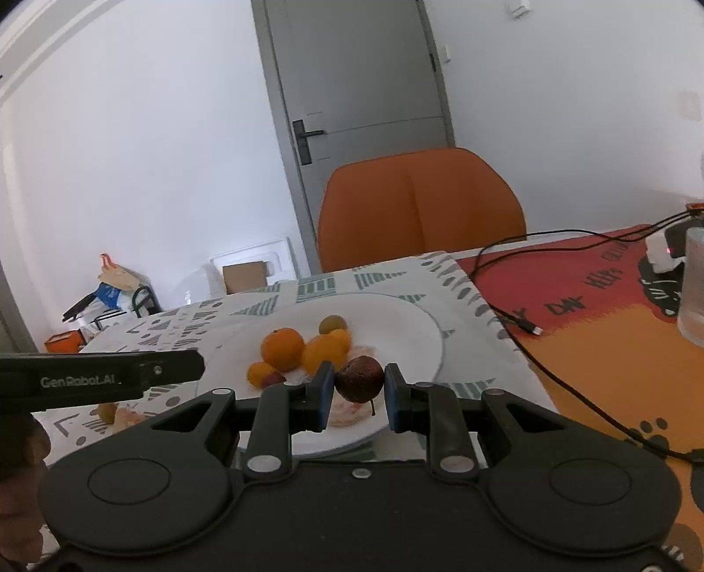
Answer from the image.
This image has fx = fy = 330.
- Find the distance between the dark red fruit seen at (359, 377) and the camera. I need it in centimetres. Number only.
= 12.6
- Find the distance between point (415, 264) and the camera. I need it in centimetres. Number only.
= 48.2
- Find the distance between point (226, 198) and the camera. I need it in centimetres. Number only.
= 157.6
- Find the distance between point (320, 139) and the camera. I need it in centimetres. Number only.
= 149.3
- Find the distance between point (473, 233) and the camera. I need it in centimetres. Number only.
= 72.0
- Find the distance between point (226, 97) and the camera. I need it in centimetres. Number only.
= 136.5
